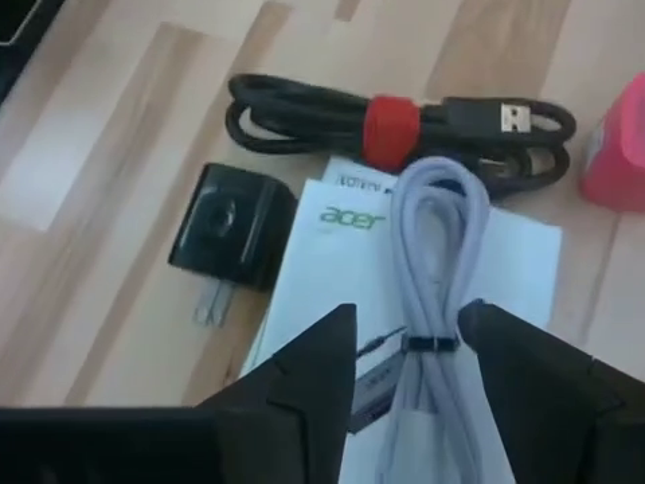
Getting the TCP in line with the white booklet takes 2 cm left and 0 cm up.
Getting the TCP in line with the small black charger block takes 6 cm left and 1 cm up.
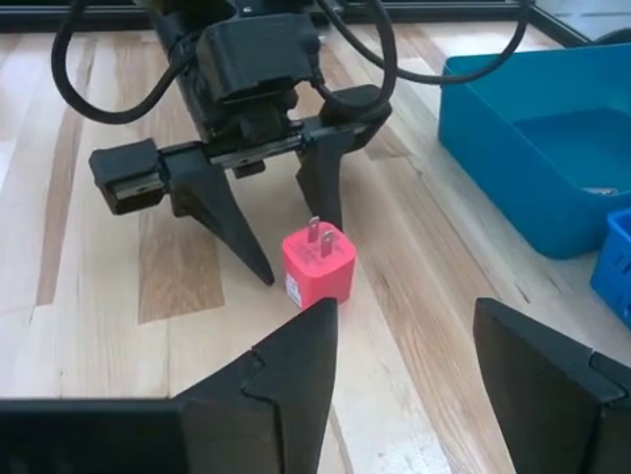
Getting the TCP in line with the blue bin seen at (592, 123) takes 23 cm right and 2 cm up.
